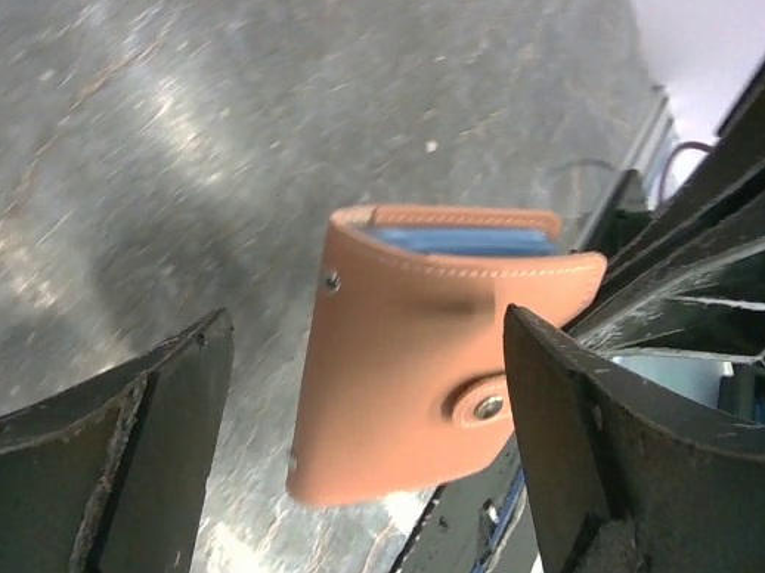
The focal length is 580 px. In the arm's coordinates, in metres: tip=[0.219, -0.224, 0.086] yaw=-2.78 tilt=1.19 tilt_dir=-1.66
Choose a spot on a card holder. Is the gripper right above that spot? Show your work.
Card holder: at (402, 397)
Where the gripper would land: (365, 321)
Offset right in the picture: about 0.017 m
Offset up in the picture: about -0.022 m
Picture right, in the arm's axes = (cos(yaw), sin(yaw)) = (cos(-2.78), sin(-2.78)) = (-0.935, -0.354)
Picture up, in the arm's axes = (-sin(yaw), cos(yaw)) = (0.354, -0.935)
Move = offset right * picture right + offset up * picture up = 0.017 * (-0.935, -0.354) + (-0.022) * (0.354, -0.935) = (-0.024, 0.015) m
Target = tip + move = (0.219, -0.224) + (-0.024, 0.015) = (0.195, -0.209) m
Distance to move = sqrt((-0.024)^2 + 0.015^2) = 0.028 m
Lined up (within 0.02 m)? 0.028 >= 0.02, so no
